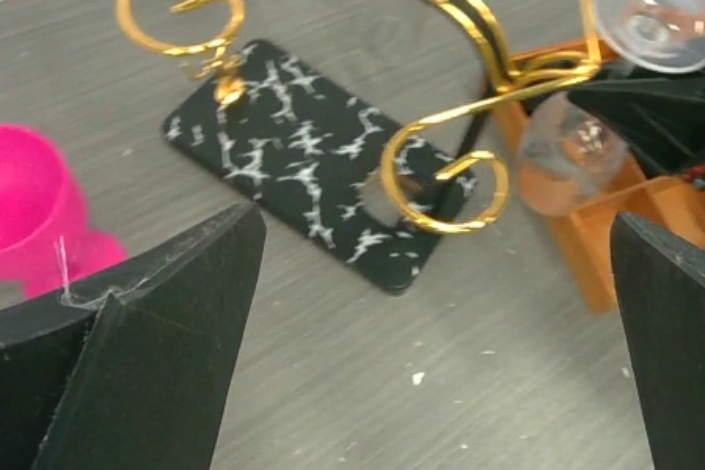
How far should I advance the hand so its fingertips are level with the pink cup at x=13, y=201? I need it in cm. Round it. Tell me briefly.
15 cm in the pointing direction.
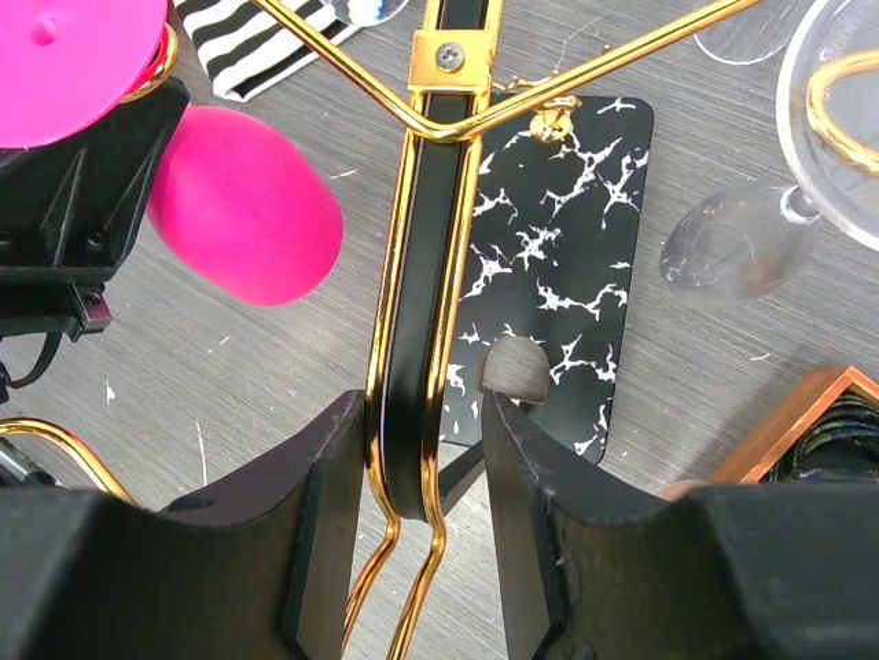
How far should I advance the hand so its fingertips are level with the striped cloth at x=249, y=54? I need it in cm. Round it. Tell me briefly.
39 cm in the pointing direction.
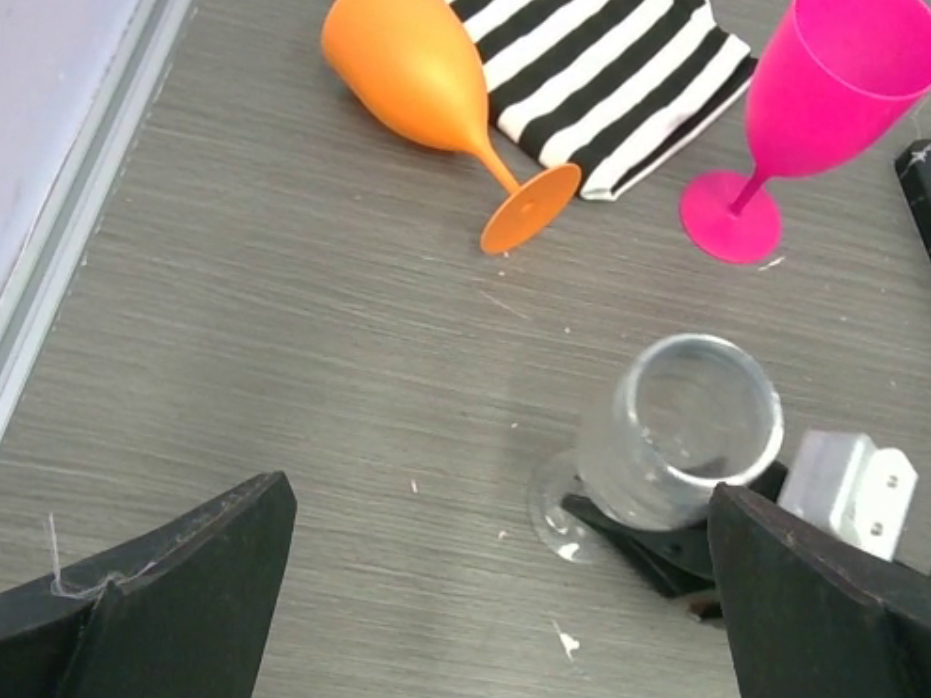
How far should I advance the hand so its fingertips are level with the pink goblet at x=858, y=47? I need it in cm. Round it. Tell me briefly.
33 cm in the pointing direction.
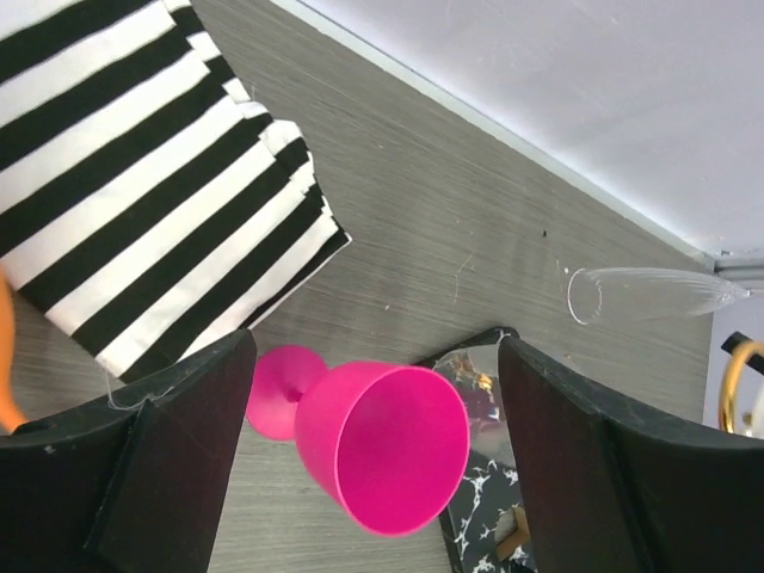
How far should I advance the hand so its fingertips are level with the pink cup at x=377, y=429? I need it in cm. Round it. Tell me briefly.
4 cm in the pointing direction.
